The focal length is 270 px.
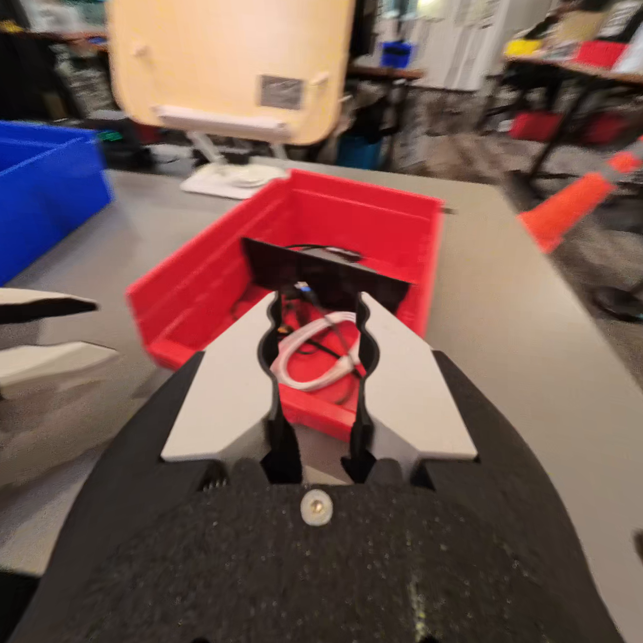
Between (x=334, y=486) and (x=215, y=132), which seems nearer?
(x=334, y=486)

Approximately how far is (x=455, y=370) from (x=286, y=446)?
0.186 m

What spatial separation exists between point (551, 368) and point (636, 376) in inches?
53.37

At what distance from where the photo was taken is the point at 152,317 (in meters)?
0.223

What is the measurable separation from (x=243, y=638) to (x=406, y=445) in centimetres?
4.3

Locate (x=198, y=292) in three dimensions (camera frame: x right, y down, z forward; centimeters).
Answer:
(-12.2, -2.9, 26.6)

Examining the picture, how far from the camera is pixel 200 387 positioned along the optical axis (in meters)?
0.079

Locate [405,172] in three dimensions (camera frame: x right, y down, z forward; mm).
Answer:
(770, -1365, 2468)

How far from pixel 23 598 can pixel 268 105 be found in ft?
1.874

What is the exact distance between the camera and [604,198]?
2330mm

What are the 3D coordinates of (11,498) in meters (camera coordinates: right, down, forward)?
(-0.225, 0.128, 0.196)

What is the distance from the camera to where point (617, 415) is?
10.62 inches

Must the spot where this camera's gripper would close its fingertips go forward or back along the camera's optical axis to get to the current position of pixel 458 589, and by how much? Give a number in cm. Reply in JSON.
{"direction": "back", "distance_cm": 11.2}

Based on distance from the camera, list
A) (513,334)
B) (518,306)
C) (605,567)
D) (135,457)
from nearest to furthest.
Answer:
(135,457), (605,567), (513,334), (518,306)

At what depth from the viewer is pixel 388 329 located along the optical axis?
0.341ft

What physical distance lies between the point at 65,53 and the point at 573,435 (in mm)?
4085

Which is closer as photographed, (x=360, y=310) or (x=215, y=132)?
(x=360, y=310)

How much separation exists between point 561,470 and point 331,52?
1.879ft

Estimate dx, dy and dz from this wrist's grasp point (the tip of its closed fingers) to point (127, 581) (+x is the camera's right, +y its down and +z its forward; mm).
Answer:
(-29, 55, -111)

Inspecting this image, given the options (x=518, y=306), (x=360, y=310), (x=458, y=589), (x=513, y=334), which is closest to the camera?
(x=458, y=589)

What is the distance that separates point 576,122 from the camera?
3.546m

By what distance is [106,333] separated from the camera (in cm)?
29.7

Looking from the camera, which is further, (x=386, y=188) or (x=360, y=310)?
(x=386, y=188)

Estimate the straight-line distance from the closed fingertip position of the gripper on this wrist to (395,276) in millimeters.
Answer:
267

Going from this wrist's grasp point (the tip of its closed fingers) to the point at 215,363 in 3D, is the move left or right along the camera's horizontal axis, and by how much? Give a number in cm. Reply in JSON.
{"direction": "left", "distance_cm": 3.4}

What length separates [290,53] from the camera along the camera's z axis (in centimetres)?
39.2

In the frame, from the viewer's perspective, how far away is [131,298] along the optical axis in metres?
0.202
